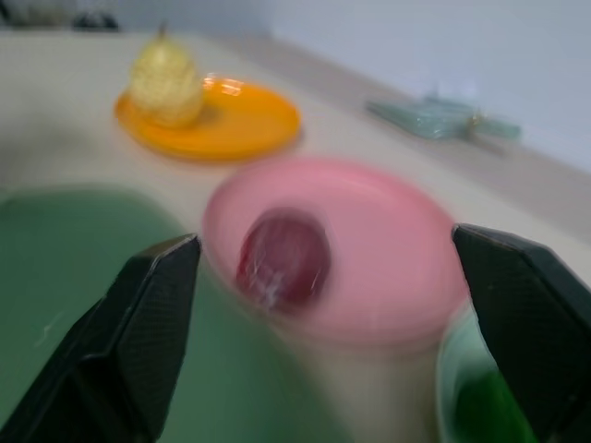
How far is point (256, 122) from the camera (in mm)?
429

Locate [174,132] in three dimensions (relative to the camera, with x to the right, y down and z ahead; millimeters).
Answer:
(-121, -92, 376)

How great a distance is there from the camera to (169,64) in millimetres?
343

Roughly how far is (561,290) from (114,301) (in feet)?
0.260

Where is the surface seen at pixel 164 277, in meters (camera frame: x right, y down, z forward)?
(-0.026, 0.012, 0.075)

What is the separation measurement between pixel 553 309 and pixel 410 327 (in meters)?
0.156

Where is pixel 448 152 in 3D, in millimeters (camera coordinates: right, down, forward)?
(198, -86, 455)

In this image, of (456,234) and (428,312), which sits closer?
(456,234)

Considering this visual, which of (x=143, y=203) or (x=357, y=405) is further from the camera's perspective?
(x=143, y=203)

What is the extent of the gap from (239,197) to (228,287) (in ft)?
0.312

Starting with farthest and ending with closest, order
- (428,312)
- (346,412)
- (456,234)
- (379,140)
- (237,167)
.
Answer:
(379,140) → (237,167) → (428,312) → (346,412) → (456,234)

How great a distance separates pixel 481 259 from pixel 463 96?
54.1 centimetres

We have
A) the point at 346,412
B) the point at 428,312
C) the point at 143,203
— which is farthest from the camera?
the point at 143,203

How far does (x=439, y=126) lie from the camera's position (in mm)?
495

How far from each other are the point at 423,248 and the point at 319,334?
11.4 centimetres

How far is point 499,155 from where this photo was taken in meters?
0.473

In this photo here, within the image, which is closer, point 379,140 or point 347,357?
point 347,357

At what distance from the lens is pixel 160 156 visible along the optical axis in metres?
0.346

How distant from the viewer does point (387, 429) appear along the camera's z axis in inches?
6.68

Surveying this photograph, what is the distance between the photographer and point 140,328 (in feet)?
0.210

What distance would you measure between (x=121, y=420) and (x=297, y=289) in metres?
0.148

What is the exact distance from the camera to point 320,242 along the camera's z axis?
0.722 ft

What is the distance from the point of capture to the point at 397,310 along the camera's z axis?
21.7 centimetres
